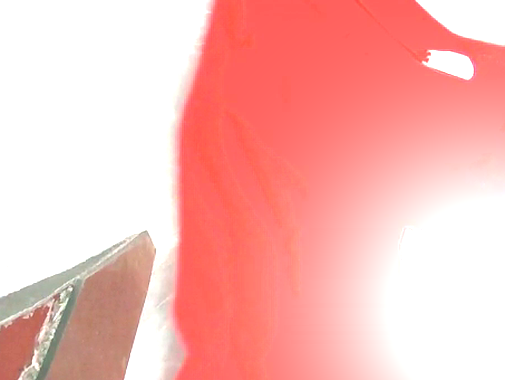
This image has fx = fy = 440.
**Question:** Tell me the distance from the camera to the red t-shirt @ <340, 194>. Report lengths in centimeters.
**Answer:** 20.9 cm

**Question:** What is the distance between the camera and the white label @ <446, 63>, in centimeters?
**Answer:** 23.4 cm

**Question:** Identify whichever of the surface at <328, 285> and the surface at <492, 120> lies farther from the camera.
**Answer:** the surface at <492, 120>

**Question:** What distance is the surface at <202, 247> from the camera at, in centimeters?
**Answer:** 18.8 cm

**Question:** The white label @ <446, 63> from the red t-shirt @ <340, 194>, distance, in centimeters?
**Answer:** 10.1 cm

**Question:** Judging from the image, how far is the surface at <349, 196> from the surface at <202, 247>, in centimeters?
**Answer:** 7.5 cm

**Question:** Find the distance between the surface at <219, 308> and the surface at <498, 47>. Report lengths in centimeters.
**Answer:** 22.7 cm

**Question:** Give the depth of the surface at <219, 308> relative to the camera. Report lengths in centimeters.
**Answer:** 18.7 cm

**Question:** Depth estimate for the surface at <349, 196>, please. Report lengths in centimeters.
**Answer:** 21.0 cm

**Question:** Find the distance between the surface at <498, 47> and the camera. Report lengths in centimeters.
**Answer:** 25.9 cm

